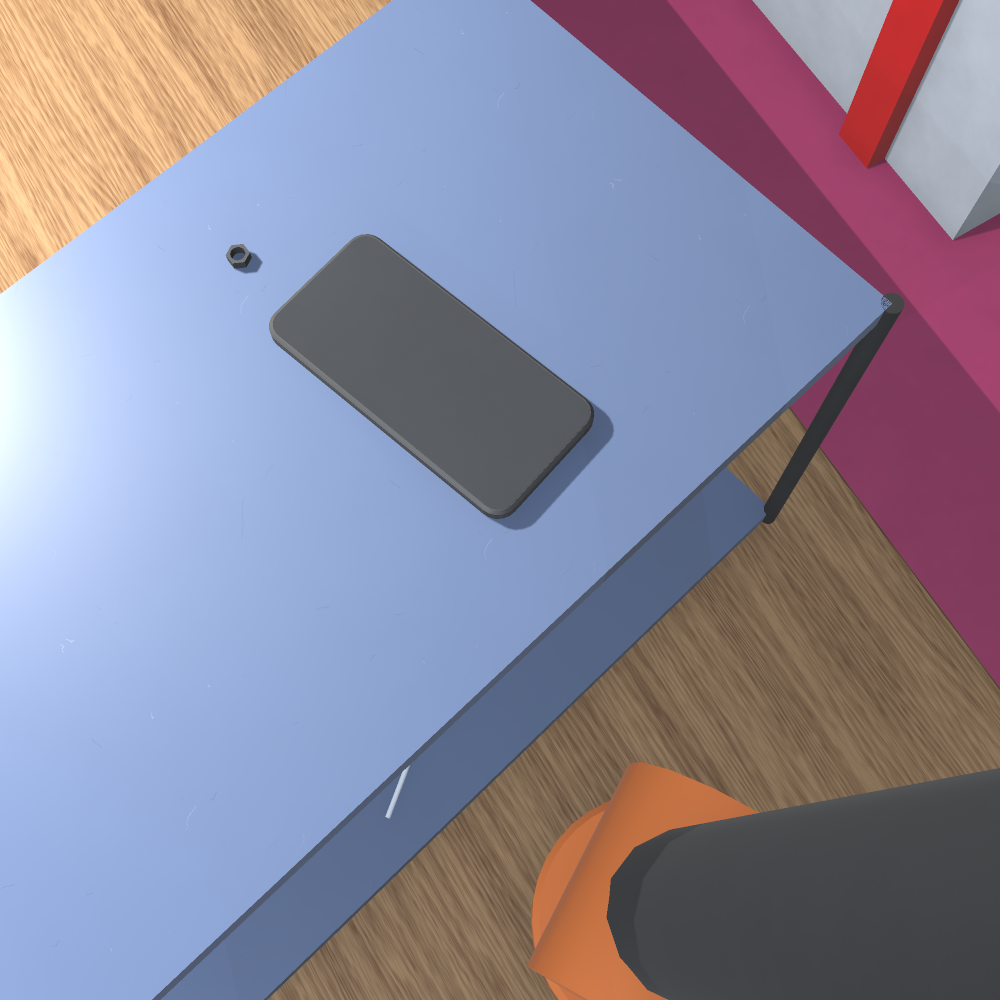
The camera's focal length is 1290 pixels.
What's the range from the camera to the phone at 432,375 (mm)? It's roughly 564 mm from the lens.
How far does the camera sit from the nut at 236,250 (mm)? Approximately 592 mm.
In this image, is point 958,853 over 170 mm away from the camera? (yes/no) yes
